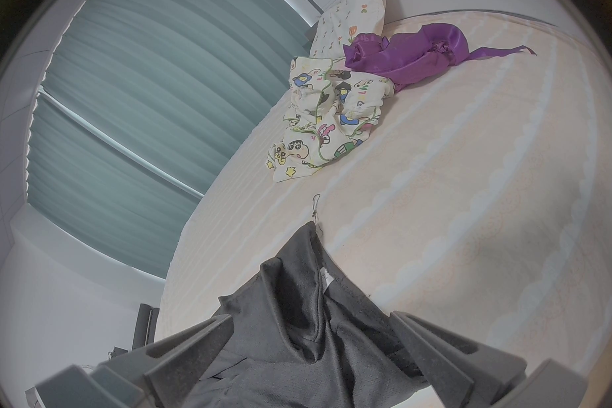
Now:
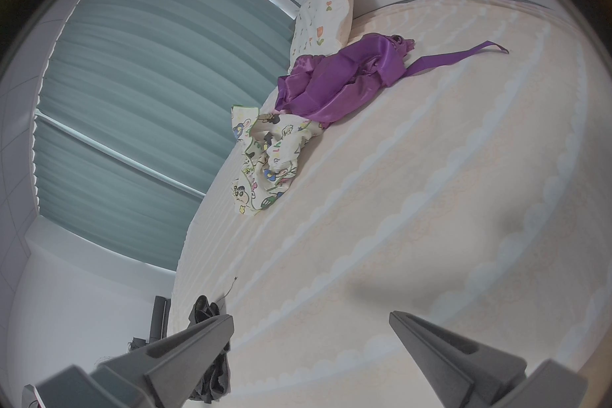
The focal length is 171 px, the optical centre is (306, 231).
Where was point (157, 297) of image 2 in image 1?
[142, 305]
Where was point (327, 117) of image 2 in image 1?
[406, 77]
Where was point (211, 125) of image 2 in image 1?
[219, 122]
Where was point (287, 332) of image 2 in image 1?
[453, 283]
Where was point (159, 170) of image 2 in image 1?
[158, 165]
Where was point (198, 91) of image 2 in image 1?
[210, 86]
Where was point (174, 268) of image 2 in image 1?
[163, 274]
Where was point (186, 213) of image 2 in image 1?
[181, 215]
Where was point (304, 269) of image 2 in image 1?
[448, 196]
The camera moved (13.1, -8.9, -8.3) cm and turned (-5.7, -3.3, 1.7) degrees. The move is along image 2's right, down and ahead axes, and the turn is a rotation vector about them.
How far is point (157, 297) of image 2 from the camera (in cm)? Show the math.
Match in image 1: (142, 305)
Lens distortion: too large to triangulate
Depth by eye ≈ 182.3 cm
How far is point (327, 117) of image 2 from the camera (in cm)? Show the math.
Match in image 1: (406, 77)
Lens distortion: too large to triangulate
Depth by eye ≈ 23.1 cm
